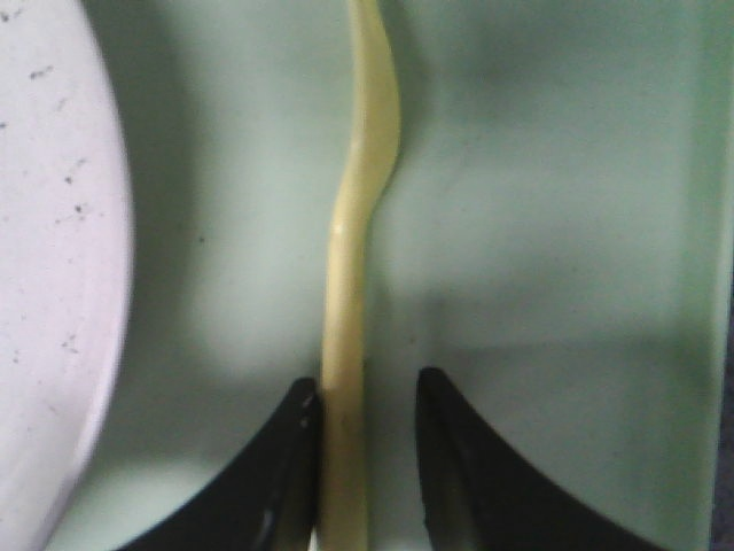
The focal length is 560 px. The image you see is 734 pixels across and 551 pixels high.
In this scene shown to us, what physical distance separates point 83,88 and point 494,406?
10.8 cm

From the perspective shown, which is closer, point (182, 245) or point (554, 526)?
point (554, 526)

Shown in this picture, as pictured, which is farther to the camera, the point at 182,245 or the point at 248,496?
the point at 182,245

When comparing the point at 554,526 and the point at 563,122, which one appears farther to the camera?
the point at 563,122

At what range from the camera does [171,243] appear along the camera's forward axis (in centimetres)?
12.2

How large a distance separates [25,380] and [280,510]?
3.16 inches

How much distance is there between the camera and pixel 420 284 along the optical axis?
0.121m

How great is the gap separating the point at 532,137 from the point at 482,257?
0.027 m

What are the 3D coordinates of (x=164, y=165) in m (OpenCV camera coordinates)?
(-0.042, -0.021, 0.121)

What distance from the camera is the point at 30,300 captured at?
122mm

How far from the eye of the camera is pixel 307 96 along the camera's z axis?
120 mm

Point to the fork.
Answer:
[348,287]

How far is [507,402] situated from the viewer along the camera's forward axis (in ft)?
0.398

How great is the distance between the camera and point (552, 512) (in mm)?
66

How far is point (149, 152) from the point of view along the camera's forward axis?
4.77 inches

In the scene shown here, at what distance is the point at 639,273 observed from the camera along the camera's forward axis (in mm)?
120

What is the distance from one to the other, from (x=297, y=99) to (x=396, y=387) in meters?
0.065

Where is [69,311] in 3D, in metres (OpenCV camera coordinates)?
(-0.062, 0.010, 0.120)
